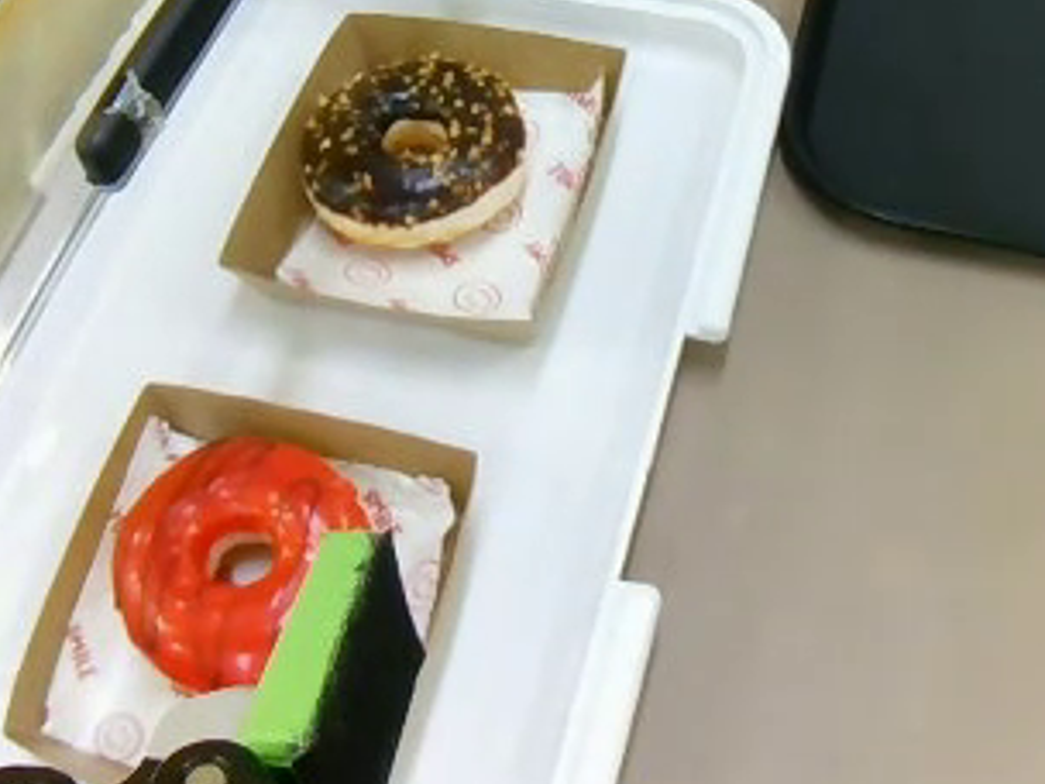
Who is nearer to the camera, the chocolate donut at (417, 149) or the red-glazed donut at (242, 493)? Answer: The red-glazed donut
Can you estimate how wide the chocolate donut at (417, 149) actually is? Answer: Approximately 92 millimeters
